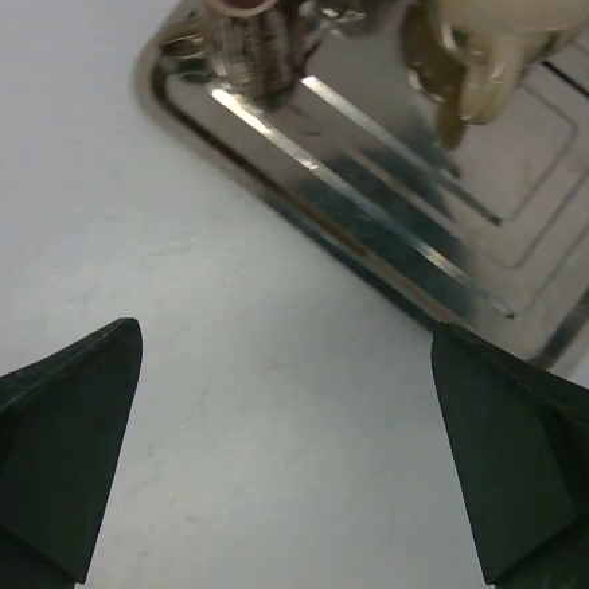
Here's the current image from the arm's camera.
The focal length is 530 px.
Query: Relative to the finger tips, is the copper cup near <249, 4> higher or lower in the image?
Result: The copper cup near <249, 4> is higher in the image.
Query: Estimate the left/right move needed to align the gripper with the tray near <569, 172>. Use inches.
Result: 7.3 inches to the right to line up with the tray near <569, 172>.
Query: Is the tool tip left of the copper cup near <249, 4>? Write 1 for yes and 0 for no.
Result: 0
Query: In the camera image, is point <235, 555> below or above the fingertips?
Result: In the camera image, point <235, 555> is below the fingertips.
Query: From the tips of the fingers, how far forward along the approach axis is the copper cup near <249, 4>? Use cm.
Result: 19.0 centimetres in the pointing direction.
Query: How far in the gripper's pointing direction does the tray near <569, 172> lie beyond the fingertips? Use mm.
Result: The tray near <569, 172>: 192 millimetres.
